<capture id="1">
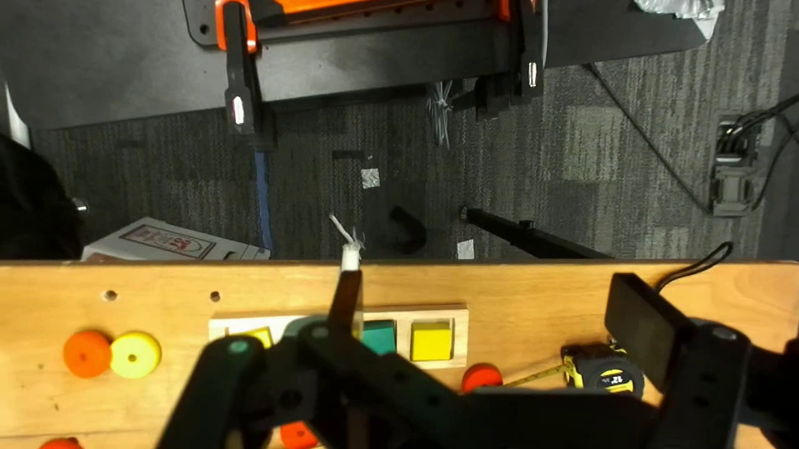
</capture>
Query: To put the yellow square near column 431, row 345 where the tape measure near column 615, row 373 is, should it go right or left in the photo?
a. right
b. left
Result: a
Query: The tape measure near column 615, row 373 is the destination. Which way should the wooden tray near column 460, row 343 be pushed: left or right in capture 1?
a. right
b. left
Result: a
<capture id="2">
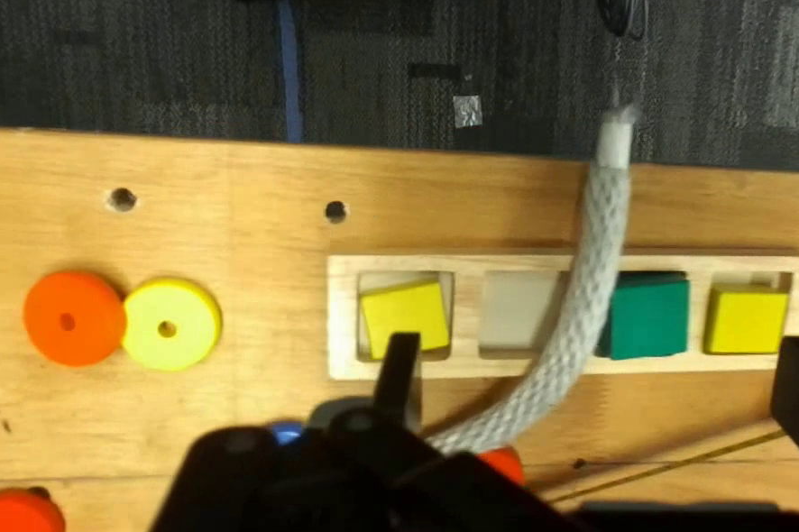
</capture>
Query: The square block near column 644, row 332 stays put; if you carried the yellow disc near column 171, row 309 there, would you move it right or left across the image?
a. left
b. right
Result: b
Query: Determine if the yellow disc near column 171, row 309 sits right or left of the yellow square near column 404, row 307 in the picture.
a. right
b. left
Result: b
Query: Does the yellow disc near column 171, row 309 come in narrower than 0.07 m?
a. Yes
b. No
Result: a
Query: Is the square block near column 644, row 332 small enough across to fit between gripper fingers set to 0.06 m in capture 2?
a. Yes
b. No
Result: a
